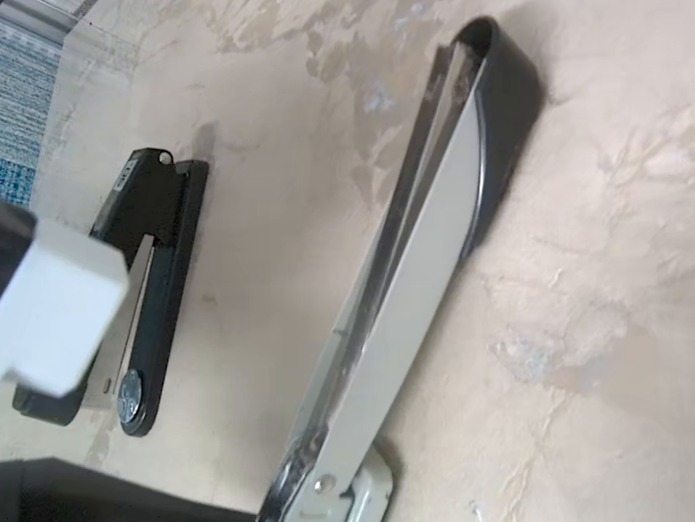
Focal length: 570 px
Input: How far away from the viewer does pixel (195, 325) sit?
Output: about 34.2 cm
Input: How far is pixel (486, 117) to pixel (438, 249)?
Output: about 4.1 cm
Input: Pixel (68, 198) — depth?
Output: about 59.2 cm
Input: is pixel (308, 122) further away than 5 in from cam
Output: yes
